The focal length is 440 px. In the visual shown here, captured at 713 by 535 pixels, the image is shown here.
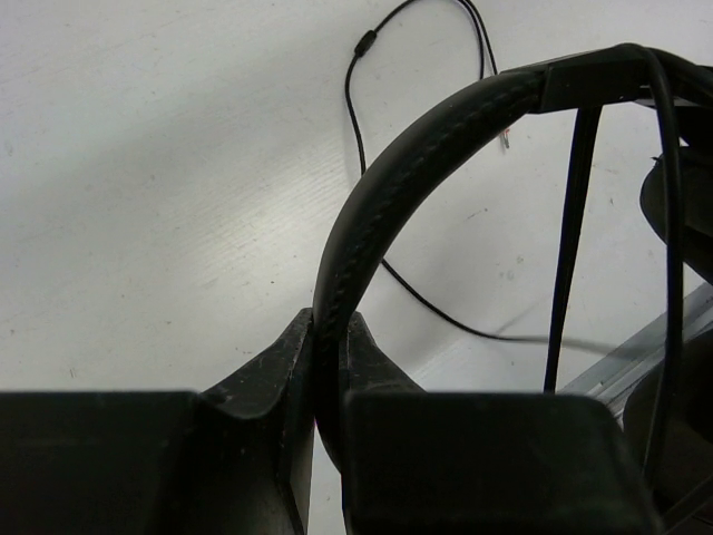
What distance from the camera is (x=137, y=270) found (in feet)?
0.96

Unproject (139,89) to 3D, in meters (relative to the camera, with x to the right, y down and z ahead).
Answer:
(-0.143, -0.125, 0.298)

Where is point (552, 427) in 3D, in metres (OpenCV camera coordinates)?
(0.015, 0.011, 0.031)

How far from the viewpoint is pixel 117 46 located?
0.972 ft

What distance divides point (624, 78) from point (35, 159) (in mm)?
326

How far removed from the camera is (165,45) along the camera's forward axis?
0.30 meters

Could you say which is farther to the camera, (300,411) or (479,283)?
(479,283)

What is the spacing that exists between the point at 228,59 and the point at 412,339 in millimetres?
242

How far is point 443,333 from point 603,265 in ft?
0.50

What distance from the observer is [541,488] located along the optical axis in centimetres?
2.9

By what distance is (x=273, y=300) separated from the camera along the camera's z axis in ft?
1.01

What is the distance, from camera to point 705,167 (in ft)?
0.38

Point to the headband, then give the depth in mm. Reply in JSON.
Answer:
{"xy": [412, 146], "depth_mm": 107}

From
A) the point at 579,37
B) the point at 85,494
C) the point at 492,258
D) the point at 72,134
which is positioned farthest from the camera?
the point at 579,37

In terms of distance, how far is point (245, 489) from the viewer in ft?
0.18

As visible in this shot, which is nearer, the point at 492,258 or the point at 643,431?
the point at 643,431

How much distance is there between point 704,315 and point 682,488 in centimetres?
30.8

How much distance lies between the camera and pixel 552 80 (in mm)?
98
